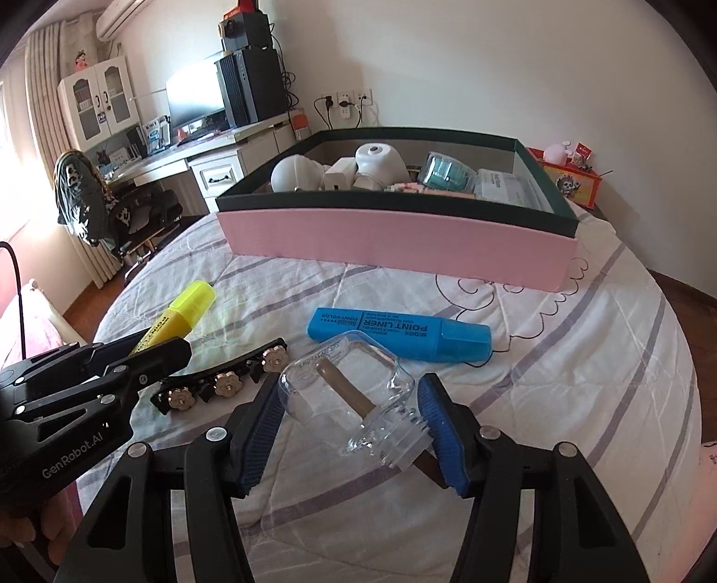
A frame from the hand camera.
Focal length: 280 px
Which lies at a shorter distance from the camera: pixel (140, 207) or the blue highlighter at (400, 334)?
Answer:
blue highlighter at (400, 334)
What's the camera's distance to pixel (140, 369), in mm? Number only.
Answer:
105
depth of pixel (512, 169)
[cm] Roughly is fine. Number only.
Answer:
32
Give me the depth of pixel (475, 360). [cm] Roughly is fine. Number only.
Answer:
14
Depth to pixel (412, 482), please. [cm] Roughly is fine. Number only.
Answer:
10
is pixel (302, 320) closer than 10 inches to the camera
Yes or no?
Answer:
Yes
